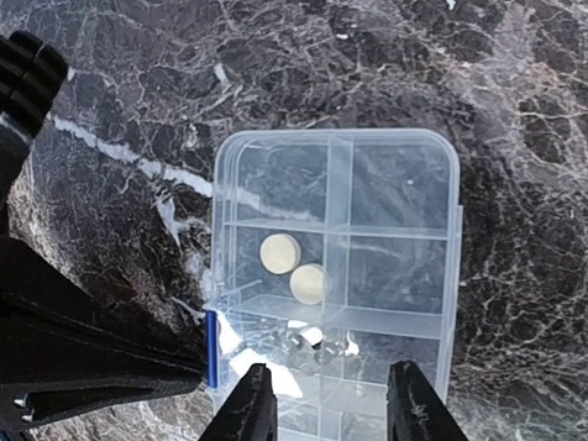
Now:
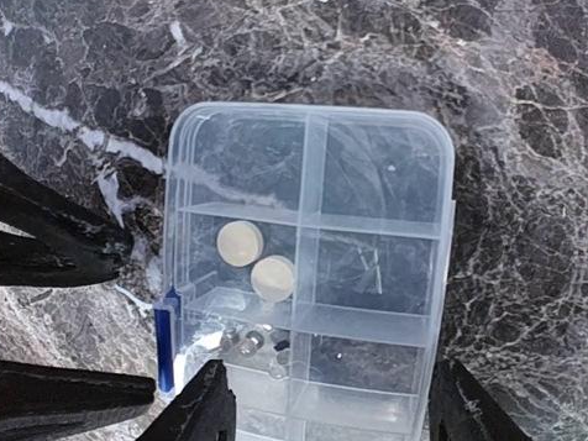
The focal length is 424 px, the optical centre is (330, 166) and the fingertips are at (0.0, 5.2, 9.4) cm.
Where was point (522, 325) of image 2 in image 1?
[539, 323]
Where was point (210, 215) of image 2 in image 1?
[253, 228]
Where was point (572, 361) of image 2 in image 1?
out of view
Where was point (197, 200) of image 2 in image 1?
[241, 217]
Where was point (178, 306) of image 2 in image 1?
[225, 308]
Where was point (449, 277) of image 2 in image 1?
[464, 278]
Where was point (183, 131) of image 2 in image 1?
[227, 157]
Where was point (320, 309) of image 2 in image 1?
[350, 310]
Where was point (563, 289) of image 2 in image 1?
[577, 287]
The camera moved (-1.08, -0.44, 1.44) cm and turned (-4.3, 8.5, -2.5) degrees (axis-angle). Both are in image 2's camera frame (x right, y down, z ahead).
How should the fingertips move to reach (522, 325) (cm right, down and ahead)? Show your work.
Same point in image 1: (539, 323)
Lens distortion: significant, but it mostly cancels in the depth
With the camera's turn undone = (539, 323) rotated by (4.3, -8.5, 2.5) degrees = (456, 287)
Parallax in x = 456 − 522 = -66 px
Pixels from centre = 456 − 330 = 126 px
Depth = (focal length × move right − pixels from centre × move ahead) ÷ parallax = (424 × (-1.08) − 126 × 1.44) ÷ (-66) = (-457.92 − 181.44) ÷ (-66) = -639.36 ÷ (-66) = 9.7 cm
Right of the camera ≈ 5.0 cm
Down from the camera ≈ 4.1 cm
Offset = (right, down, depth) − fingertips = (5.0, 4.1, 9.7) − (0.0, 5.2, 9.4) = (5.0, -1.1, 0.3) cm
Between the fingers? maybe
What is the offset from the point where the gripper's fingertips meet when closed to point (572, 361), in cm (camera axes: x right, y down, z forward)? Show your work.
Same point in image 1: out of view, so can't triangulate
Depth ≈ 9.8 cm
Right of the camera ≈ 6.9 cm
Down from the camera ≈ 5.5 cm
Offset = (right, down, depth) − fingertips = (6.9, 5.5, 9.8) − (0.0, 5.2, 9.4) = (6.9, 0.3, 0.4) cm
Between the fingers? no
